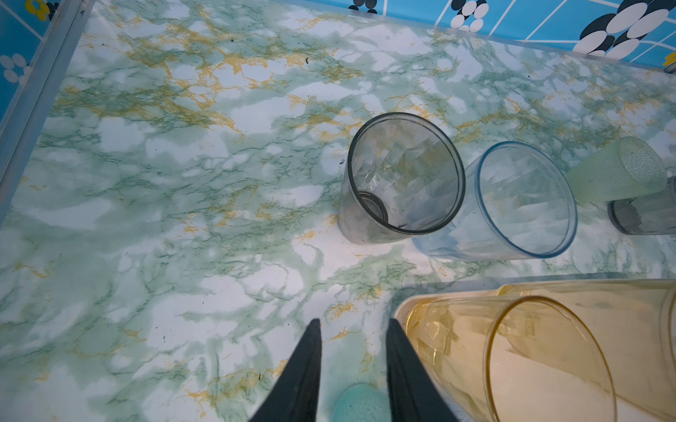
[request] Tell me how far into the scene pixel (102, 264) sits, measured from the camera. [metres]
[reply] Approximately 0.232 metres.
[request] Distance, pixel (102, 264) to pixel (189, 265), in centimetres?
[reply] Approximately 7.7 centimetres.
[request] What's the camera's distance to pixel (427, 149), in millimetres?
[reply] Approximately 194 millimetres.
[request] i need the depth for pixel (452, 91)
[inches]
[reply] Approximately 15.3 inches.
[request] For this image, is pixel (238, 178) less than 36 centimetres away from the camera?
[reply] Yes.
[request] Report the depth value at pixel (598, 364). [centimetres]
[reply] Approximately 14.5 centimetres.
